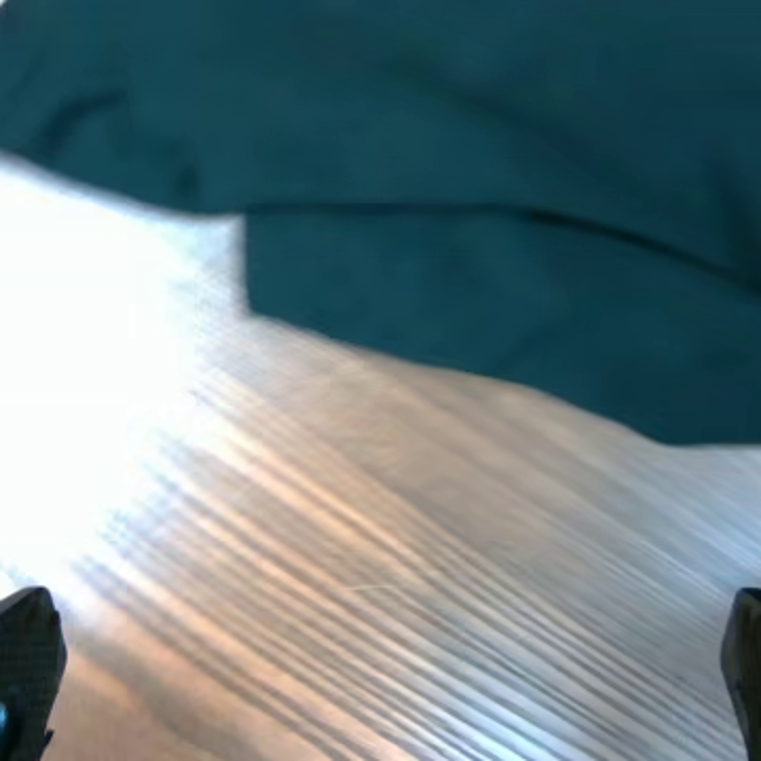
Would the garment at 690,212 remain out ahead of the end effector after it moves 40 cm forward?
no
Must the jaws be moved left so they line up with the garment at 690,212?
no
